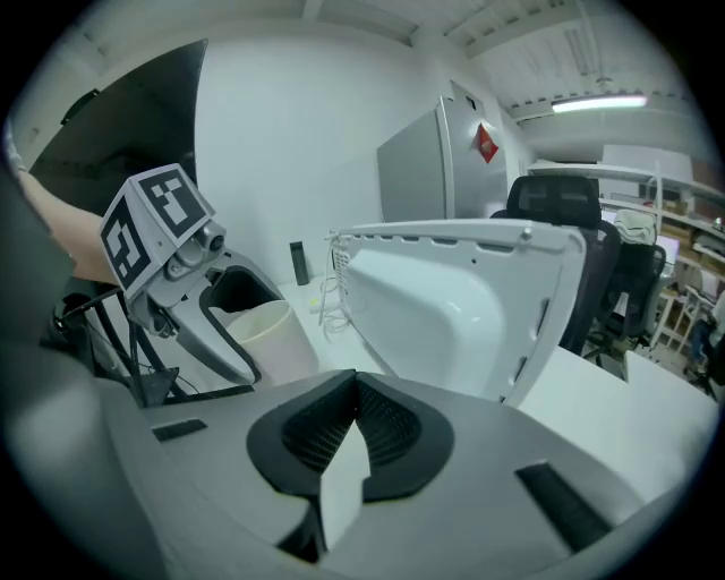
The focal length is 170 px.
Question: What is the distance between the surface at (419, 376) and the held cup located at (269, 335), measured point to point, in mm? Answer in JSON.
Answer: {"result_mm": 161}

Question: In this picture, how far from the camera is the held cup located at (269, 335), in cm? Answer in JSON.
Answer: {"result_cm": 13.1}

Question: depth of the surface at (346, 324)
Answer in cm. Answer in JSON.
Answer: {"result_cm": 46.8}

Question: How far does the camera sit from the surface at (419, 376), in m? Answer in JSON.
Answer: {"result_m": 0.172}

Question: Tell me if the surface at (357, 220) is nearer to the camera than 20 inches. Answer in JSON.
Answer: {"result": false}

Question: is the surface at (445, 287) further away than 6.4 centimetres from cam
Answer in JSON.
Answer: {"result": true}

